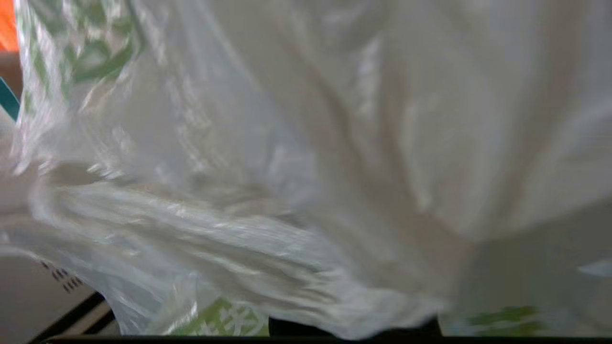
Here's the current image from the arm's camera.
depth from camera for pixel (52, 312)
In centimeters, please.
79.0 centimeters
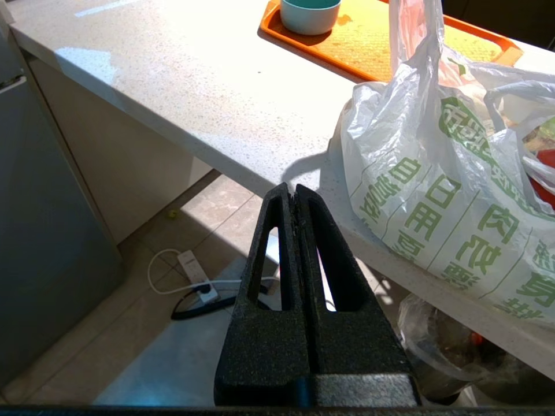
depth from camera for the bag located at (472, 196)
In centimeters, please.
29.2 centimeters
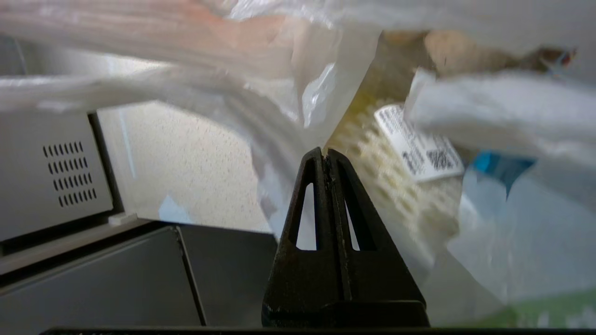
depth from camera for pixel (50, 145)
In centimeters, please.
72.9 centimeters
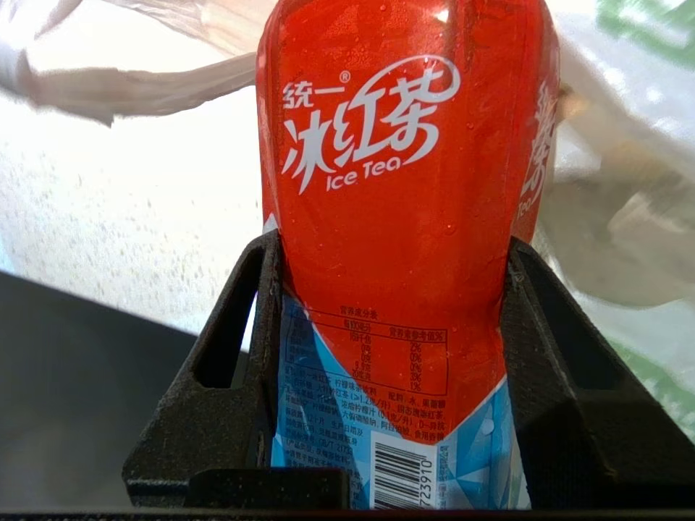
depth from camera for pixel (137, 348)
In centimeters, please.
89.1 centimeters
